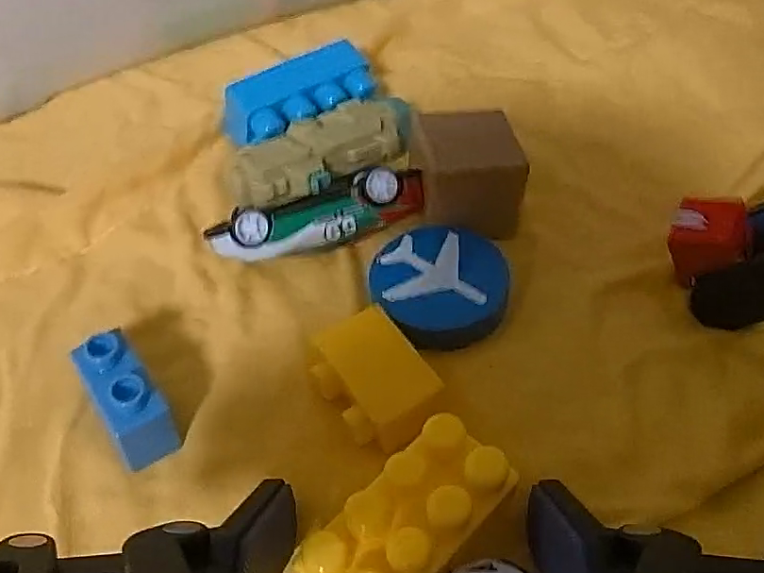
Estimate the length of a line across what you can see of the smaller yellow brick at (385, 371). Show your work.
Real size ≈ 2.6 cm
Endpoints: (337, 410), (415, 349)
Size in pixels = √((415 - 337)² + (410 - 349)²) = 99 px
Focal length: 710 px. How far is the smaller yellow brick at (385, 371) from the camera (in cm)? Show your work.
Distance from the camera = focal length · real size / size in pixels = 710 · 2.6 / 99 = 18.6 cm
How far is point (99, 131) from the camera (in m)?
0.253
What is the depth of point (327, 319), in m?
0.197
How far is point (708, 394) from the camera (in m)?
0.178
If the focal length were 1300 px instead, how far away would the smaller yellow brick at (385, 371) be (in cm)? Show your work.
Distance from the camera = focal length · real size / size in pixels = 1300 · 2.6 / 99 = 34.1 cm
